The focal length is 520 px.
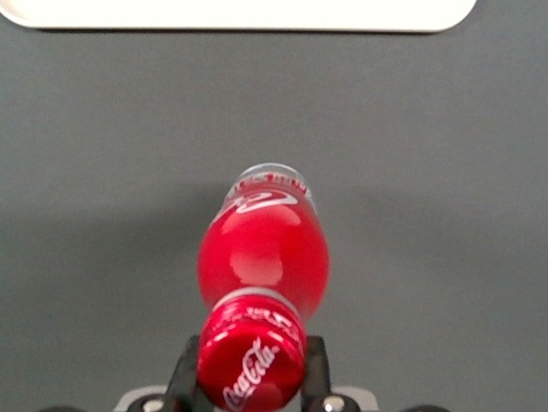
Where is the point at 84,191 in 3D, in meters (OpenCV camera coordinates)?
(-0.158, -0.012, 0.431)

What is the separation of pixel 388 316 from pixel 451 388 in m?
0.097

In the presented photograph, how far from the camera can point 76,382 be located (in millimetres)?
469

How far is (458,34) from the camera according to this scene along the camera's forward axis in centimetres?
41.0

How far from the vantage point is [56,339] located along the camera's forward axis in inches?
18.09

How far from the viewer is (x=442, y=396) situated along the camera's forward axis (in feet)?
1.583

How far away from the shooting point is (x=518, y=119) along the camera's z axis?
0.427 metres

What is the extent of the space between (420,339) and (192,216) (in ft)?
0.766

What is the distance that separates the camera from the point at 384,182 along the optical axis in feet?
1.430

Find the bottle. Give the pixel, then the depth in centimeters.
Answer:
[264,248], 16.9 centimeters

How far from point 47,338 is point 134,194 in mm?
154

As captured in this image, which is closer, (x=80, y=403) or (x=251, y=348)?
(x=251, y=348)

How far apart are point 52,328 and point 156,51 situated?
0.258 m

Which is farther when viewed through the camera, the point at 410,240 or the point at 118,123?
the point at 410,240

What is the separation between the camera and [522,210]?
1.458 feet

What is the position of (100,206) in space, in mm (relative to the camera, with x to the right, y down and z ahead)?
(-146, 0, 434)

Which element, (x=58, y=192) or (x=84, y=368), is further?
(x=84, y=368)

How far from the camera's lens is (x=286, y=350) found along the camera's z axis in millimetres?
125
